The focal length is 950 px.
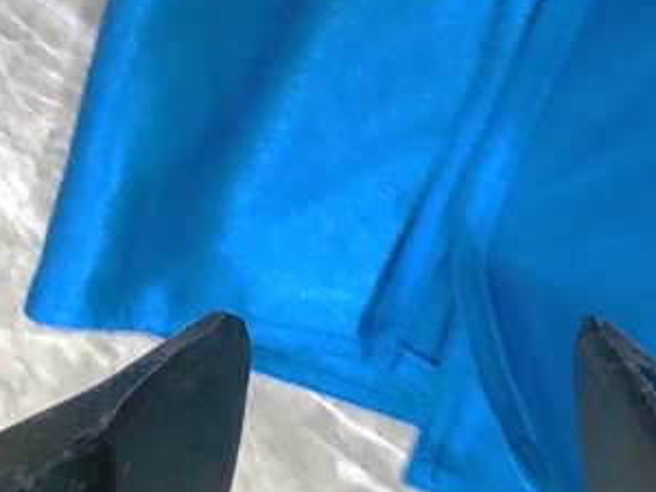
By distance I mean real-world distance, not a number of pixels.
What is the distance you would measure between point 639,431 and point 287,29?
13.9 cm

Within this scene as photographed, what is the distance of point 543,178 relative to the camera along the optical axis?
209 millimetres

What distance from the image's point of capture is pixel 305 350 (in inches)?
9.73

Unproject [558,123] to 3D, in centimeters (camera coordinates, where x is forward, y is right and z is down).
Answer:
(20.5, 5.2, -2.7)

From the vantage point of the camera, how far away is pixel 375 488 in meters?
0.264

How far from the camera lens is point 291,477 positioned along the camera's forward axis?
0.878ft

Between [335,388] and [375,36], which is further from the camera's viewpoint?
[335,388]

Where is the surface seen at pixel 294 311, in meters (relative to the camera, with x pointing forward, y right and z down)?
(0.242, -0.008, 0.016)

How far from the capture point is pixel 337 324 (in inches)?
9.50

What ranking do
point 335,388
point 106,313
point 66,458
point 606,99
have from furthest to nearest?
point 335,388
point 106,313
point 606,99
point 66,458

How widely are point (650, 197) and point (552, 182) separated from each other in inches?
0.88

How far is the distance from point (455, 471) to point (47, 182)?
12.4 centimetres

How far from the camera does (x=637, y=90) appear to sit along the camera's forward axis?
19.7 centimetres

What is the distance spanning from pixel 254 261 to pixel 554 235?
73 millimetres

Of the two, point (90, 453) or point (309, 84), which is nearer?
point (90, 453)

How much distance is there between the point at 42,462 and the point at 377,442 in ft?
0.573

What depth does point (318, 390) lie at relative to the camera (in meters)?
0.252

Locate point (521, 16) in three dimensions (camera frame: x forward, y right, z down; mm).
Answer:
(200, 42, -50)

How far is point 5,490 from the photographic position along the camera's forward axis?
0.083m

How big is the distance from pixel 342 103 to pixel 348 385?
0.076 metres

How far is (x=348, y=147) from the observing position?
219mm

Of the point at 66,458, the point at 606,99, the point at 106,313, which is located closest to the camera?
the point at 66,458

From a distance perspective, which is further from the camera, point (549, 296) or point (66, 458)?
point (549, 296)
